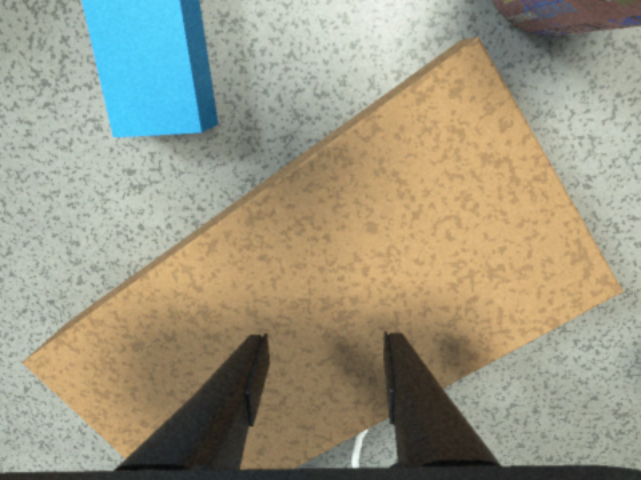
Q: Which lies at the greater depth: pixel <638, 396> or the block near <146, 28>?
A: Pixel <638, 396>
Q: Quick one: depth of pixel <18, 347>?
A: 0.238 m
Q: How far away does the box near <345, 270> sit from the point where this was shot?
A: 0.175 m
